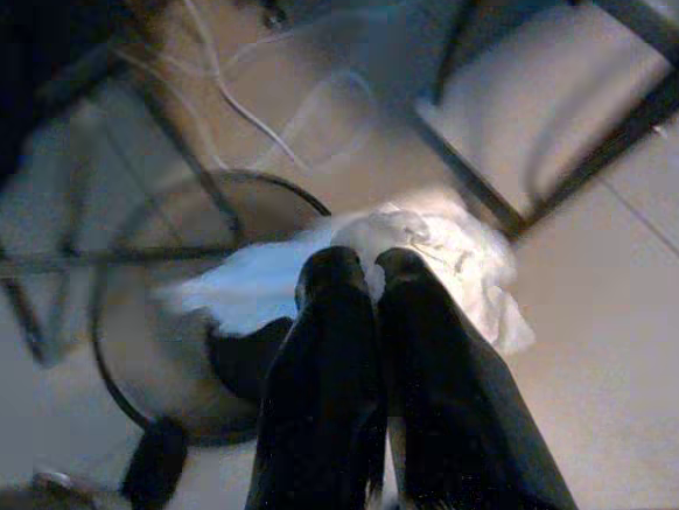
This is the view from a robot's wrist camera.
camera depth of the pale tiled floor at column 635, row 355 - 0.679 m
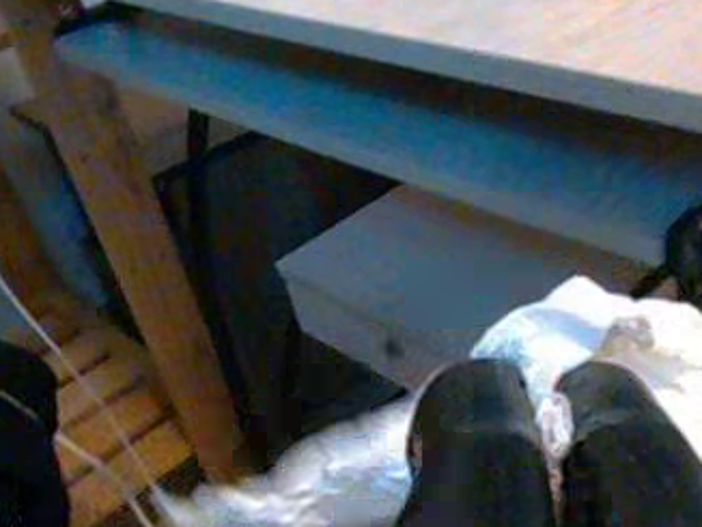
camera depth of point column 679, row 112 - 0.279 m
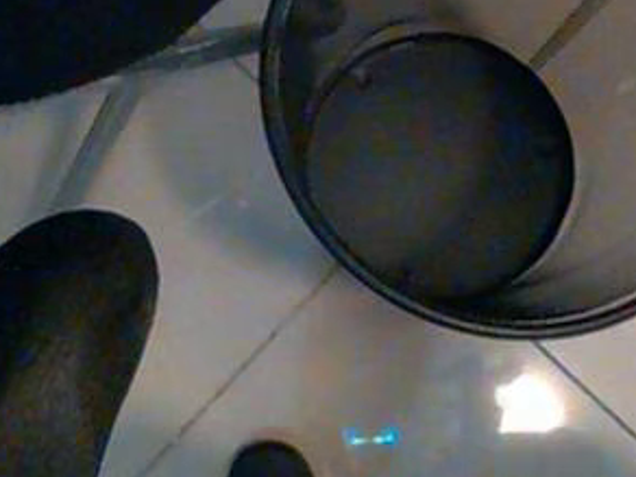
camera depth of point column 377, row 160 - 0.692 m
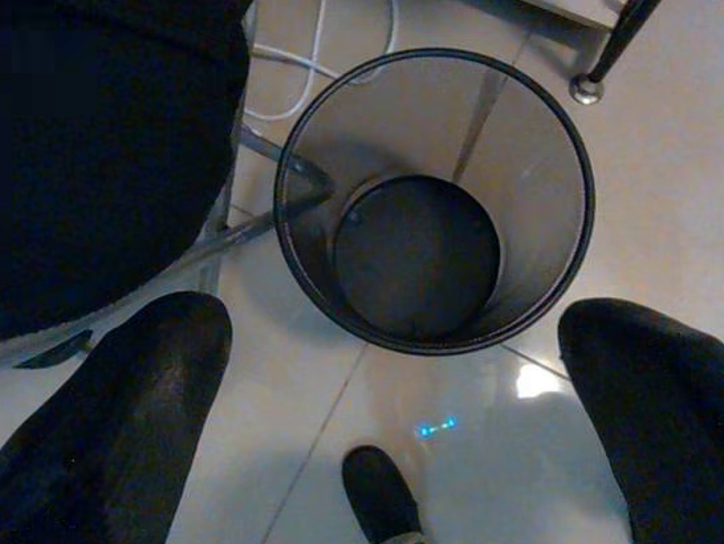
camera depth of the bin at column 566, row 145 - 0.437 m
